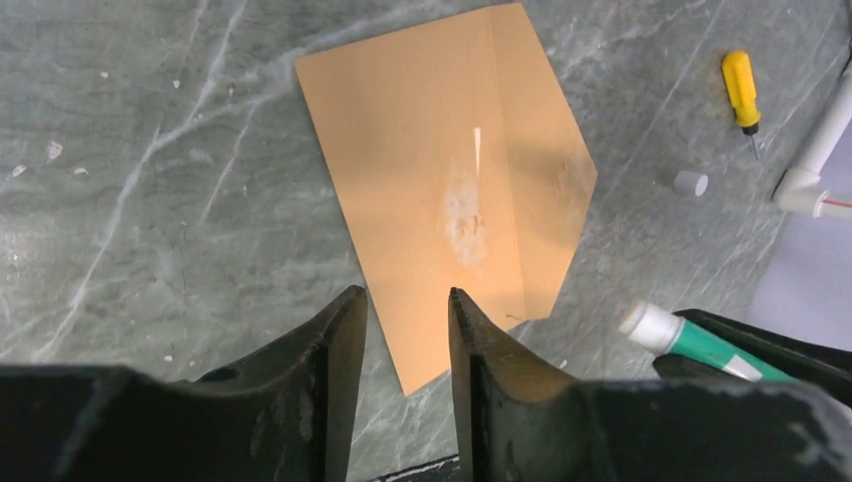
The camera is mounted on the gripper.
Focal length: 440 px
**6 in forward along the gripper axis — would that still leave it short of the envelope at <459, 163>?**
no

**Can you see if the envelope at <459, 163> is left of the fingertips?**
no

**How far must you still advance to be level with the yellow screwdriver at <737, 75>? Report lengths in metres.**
0.271 m

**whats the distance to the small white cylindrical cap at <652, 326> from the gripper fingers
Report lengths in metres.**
0.098 m

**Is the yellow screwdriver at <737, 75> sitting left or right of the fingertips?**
right

